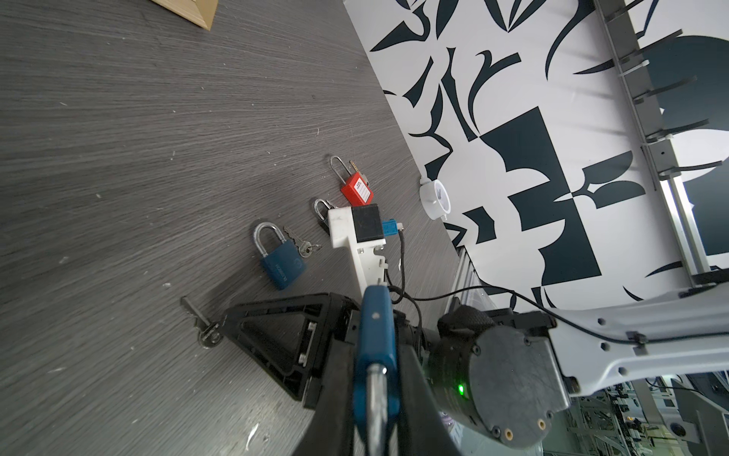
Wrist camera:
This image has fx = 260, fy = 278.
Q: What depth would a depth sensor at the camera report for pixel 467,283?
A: Close to 694 millimetres.
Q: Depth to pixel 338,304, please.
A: Roughly 192 millimetres from the viewpoint.
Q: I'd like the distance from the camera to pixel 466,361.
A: Its depth is about 148 millimetres.
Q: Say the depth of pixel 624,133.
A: Maybe 532 millimetres.
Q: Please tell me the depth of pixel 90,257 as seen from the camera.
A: 161 millimetres from the camera.
